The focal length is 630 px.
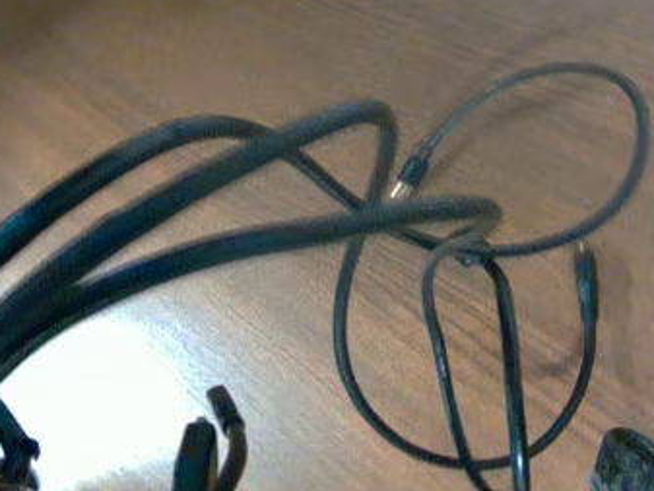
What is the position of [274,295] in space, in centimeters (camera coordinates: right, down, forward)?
(-3.9, 3.7, 46.1)

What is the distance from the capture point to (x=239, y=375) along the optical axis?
0.459 metres

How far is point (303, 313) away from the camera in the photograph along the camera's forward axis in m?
0.447

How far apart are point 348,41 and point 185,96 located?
159 mm

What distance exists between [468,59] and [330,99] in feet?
0.347

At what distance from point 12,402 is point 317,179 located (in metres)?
0.350

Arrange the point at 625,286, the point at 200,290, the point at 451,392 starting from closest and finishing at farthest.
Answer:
the point at 625,286
the point at 451,392
the point at 200,290

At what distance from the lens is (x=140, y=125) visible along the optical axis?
57.1cm

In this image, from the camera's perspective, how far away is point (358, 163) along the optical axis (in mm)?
457

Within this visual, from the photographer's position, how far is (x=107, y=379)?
1.687 ft

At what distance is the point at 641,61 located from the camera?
1.268ft

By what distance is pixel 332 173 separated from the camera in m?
0.464

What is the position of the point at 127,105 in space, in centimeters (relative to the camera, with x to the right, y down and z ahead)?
(-19.0, -13.3, 58.6)

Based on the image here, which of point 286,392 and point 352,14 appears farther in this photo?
point 352,14

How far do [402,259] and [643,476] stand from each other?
339 mm

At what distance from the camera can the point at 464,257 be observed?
405 mm

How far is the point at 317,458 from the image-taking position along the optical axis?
16.41 inches

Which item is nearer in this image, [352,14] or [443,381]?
[443,381]

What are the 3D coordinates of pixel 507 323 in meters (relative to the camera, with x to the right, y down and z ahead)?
(0.107, 0.046, 0.384)

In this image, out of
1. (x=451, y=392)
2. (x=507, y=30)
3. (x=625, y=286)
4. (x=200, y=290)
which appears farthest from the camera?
(x=200, y=290)

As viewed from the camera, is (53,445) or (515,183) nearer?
(515,183)

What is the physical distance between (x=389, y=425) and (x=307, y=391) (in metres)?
0.063

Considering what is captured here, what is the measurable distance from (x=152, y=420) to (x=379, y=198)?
244 mm
